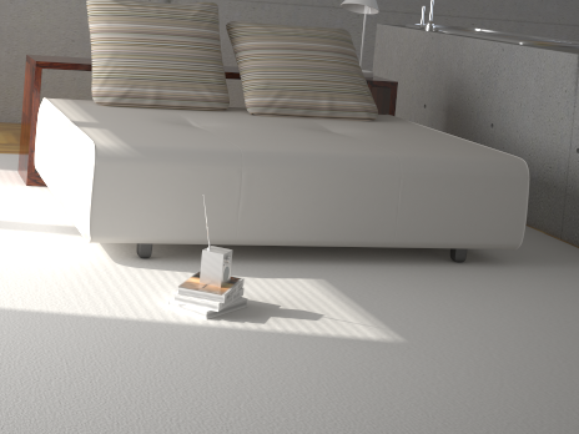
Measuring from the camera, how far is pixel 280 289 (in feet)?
15.5

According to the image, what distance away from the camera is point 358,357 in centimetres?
402

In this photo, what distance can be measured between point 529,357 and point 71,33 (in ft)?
17.3

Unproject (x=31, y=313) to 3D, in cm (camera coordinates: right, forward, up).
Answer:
(-94, 405, -36)

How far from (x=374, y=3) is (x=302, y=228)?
2285 millimetres

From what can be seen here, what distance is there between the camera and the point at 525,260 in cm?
575

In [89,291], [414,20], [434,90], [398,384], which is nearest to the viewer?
[398,384]

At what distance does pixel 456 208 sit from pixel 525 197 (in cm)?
37

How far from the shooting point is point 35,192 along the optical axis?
239 inches

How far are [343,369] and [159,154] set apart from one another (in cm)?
141

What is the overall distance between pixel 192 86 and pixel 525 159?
1993mm

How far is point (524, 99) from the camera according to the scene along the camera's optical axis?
6606 mm

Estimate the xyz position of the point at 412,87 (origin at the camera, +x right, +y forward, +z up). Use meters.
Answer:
(0.86, 7.87, 0.91)

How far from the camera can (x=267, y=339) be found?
13.4 feet

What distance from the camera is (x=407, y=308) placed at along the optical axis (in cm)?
467

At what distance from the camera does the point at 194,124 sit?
18.7 ft

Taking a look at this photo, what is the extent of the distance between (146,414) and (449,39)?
15.3ft

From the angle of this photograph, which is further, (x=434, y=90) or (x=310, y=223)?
(x=434, y=90)

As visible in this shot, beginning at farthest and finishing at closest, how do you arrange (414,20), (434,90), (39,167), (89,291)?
(414,20)
(434,90)
(39,167)
(89,291)

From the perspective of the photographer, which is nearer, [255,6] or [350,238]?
[350,238]

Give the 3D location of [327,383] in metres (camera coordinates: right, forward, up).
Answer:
(0.12, 3.73, -0.53)

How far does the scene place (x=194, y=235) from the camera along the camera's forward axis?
194 inches

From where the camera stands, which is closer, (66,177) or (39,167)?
(66,177)
